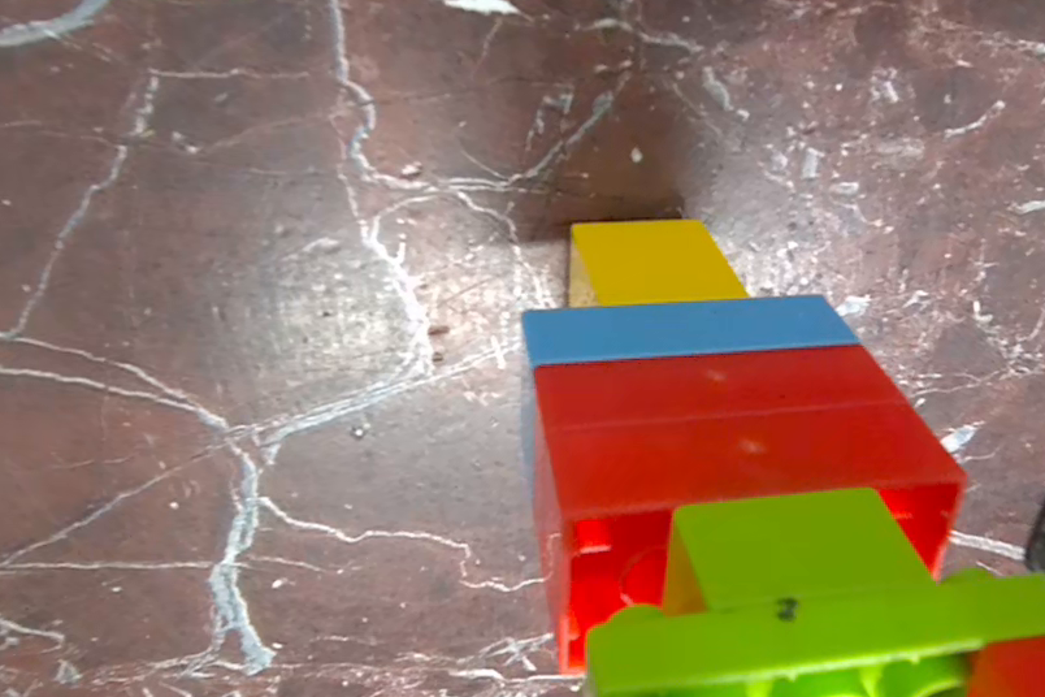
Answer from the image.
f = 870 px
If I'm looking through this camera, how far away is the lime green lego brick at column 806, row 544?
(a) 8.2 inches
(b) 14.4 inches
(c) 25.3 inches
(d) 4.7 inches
(d)
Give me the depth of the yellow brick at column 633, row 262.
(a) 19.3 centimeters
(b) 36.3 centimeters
(a)
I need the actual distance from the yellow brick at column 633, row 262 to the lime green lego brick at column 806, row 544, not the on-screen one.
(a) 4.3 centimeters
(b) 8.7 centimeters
(b)
